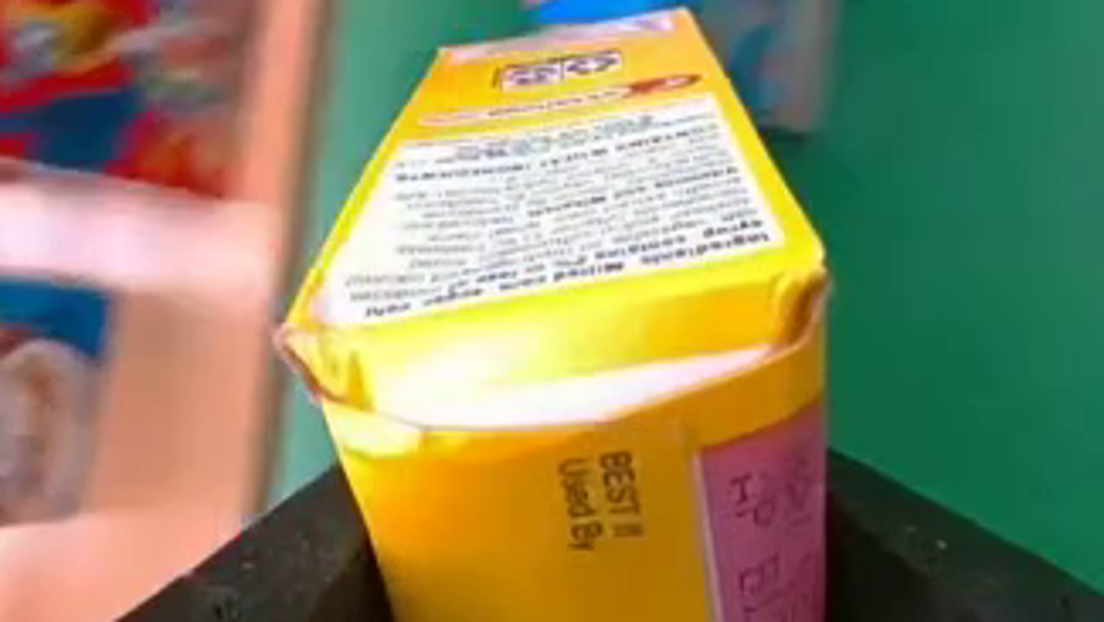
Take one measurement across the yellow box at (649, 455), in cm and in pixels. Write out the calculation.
True size ≈ 3.5 cm
Edge pixels: (341, 464), (823, 450)
Apparent size = √((823 - 341)² + (464 - 450)²) = 482 px
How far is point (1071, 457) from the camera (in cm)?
32.6
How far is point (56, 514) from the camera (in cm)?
33.8
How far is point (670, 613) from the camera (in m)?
0.077
